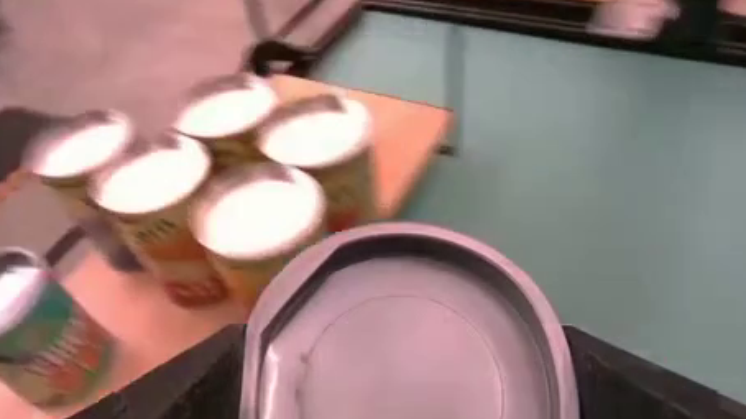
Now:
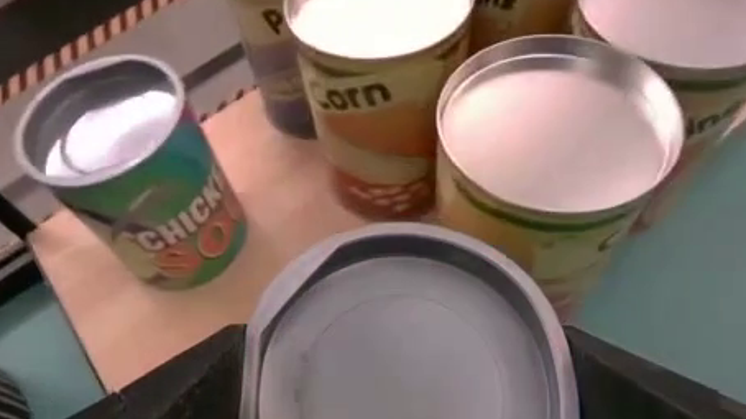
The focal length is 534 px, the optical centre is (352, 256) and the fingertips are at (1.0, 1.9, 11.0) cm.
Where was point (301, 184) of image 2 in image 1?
[145, 302]
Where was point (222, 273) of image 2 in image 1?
[100, 384]
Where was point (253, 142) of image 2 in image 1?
[102, 285]
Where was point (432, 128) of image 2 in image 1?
[195, 239]
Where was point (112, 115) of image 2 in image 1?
out of view
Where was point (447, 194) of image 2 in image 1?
[228, 277]
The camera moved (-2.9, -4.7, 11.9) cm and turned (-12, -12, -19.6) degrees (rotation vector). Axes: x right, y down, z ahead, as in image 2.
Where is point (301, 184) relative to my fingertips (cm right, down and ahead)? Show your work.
Match in image 1: (145, 302)
Lens distortion: small
Corrected for the turn = (145, 302) rotated by (12, 12, 19.6) degrees = (277, 141)
Shift in y = 141 − 184 = -43 px
Pixels from centre = 141 − 256 = -115 px
Depth = (focal length × move down − pixels from centre × move ahead) / shift = (534 × (-4.7) − (-115) × 11.9) / (-43) = (-2509.8 − (-1368.5)) / (-43) = -1141.3 / (-43) = 26.5 cm
Right of the camera = (x − centre x) × depth / focal length = (301 − 352) × 26.5 / 534 = -2.5 cm
Down from the camera = (y − centre y) × depth / focal length = (184 − 256) × 26.5 / 534 = -3.6 cm
Offset = (right, down, depth) − fingertips = (-2.5, -3.6, 26.5) − (1.0, 1.9, 11.0) = (-3.5, -5.5, 15.5) cm
Would closing now pinch that exact spot? no
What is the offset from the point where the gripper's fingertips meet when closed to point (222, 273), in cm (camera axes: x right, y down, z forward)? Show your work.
Match in image 1: (100, 384)
Lens distortion: small
Corrected for the turn = (100, 384) rotated by (12, 12, 19.6) degrees = (220, 201)
Shift in y = 201 − 273 = -72 px
Pixels from centre = 201 − 256 = -55 px
Depth = (focal length × move down − pixels from centre × move ahead) / shift = (534 × (-4.7) − (-55) × 11.9) / (-72) = (-2509.8 − (-654.5)) / (-72) = -1855.3 / (-72) = 25.8 cm
Right of the camera = (x − centre x) × depth / focal length = (222 − 352) × 25.8 / 534 = -6.3 cm
Down from the camera = (y − centre y) × depth / focal length = (273 − 256) × 25.8 / 534 = 0.8 cm
Offset = (right, down, depth) − fingertips = (-6.3, 0.8, 25.8) − (1.0, 1.9, 11.0) = (-7.3, -1.1, 14.8) cm
Would closing now pinch that exact spot? no
